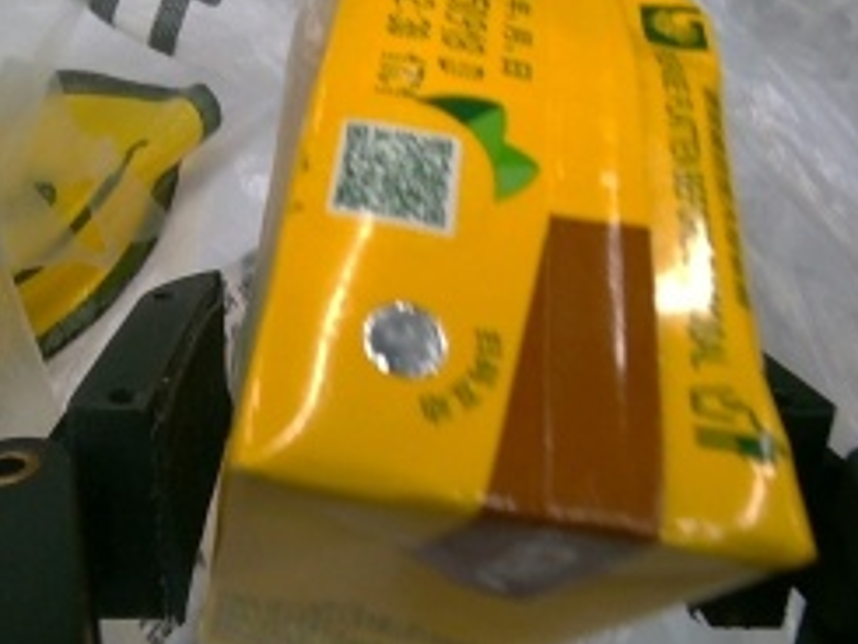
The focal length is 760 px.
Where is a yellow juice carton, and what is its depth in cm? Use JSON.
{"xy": [509, 477], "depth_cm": 4.9}
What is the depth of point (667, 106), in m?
0.068
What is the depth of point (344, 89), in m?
0.063
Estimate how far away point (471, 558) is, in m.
0.049
